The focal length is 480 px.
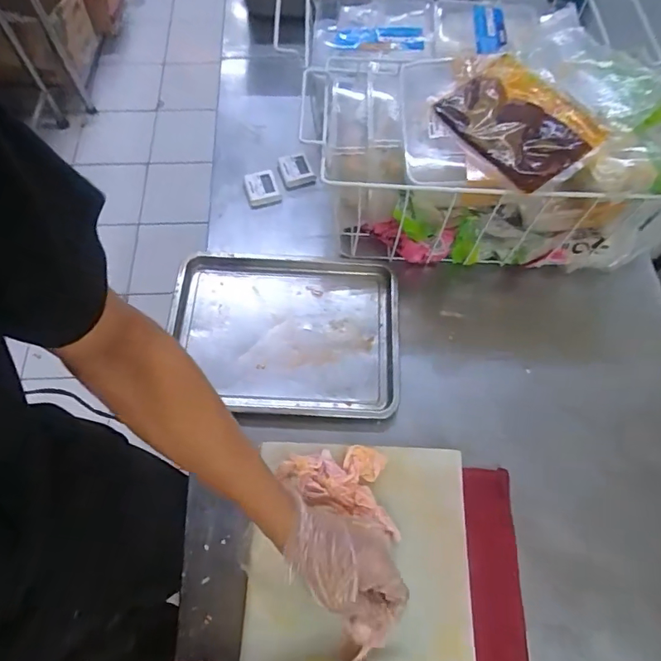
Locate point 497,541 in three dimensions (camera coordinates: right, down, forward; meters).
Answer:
(0.199, 0.251, 0.568)

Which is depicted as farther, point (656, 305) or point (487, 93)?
point (656, 305)

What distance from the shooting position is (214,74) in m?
2.005

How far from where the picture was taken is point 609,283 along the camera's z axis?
27.50 inches

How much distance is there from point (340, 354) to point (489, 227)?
273 millimetres

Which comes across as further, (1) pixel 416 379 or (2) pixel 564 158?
(1) pixel 416 379

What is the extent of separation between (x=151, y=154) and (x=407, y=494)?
71.76 inches

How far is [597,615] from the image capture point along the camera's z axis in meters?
0.542

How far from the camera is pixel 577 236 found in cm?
66.2

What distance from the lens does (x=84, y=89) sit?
196.8 centimetres

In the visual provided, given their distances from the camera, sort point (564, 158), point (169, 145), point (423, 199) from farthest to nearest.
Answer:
1. point (169, 145)
2. point (423, 199)
3. point (564, 158)

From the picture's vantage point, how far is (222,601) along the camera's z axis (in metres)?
0.543

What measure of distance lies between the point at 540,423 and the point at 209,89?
1.922 m

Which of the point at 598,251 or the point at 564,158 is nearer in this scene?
the point at 564,158

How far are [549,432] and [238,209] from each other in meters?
0.577

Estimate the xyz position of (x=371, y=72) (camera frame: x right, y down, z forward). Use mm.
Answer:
(59, -373, 689)

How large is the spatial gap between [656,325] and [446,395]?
0.303 metres

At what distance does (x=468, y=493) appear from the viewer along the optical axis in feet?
1.938

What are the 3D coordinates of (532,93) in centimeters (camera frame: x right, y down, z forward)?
(24.6, -29.0, 58.1)

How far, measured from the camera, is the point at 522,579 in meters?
0.572

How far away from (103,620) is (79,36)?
2231 mm

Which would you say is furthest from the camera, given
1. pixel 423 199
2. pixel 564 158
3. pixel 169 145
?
pixel 169 145

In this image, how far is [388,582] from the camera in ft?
1.516
